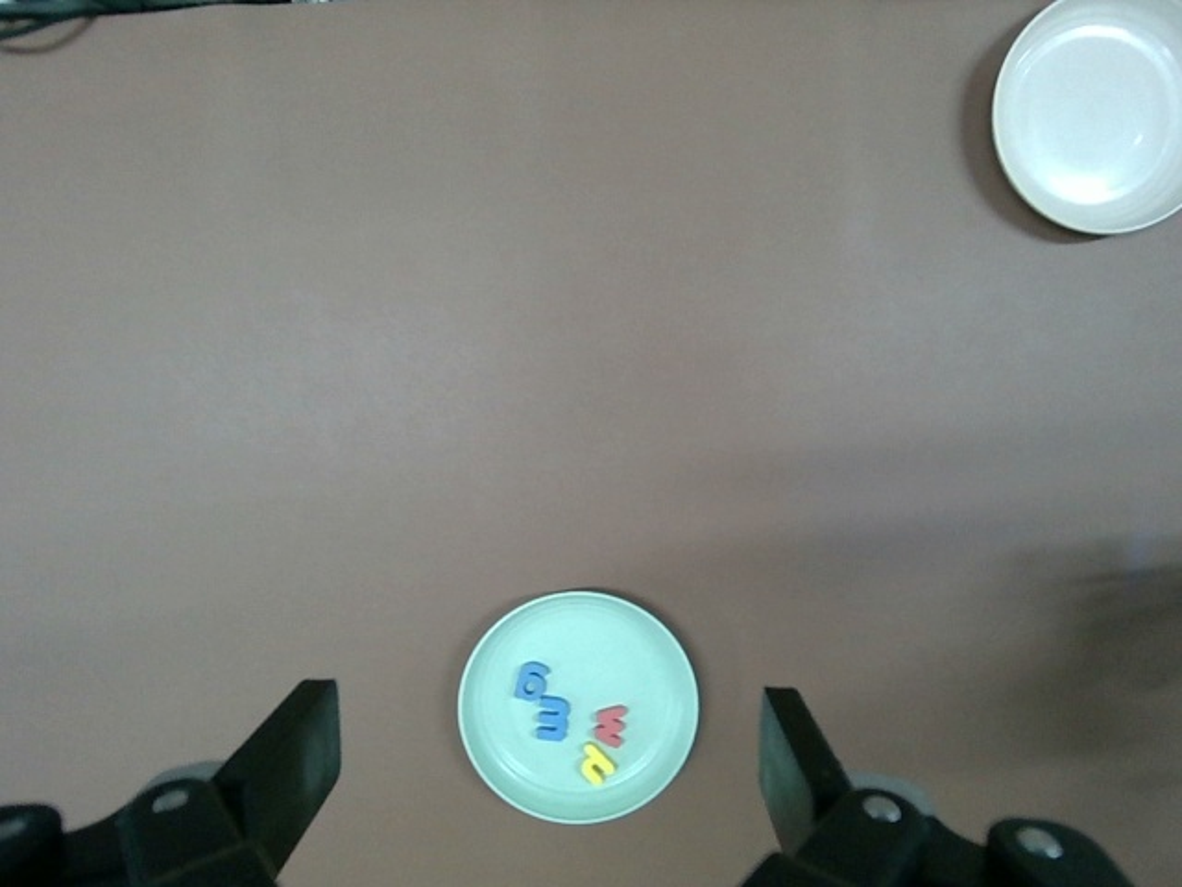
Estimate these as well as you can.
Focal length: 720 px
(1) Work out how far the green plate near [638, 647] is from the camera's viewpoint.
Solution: The camera is 61 centimeters from the green plate near [638, 647].
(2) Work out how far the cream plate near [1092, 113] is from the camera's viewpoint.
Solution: The camera is 60 centimeters from the cream plate near [1092, 113].
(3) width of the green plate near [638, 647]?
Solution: Somewhere near 20 centimeters.
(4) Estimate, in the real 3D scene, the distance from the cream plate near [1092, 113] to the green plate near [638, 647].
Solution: That's roughly 60 centimeters.
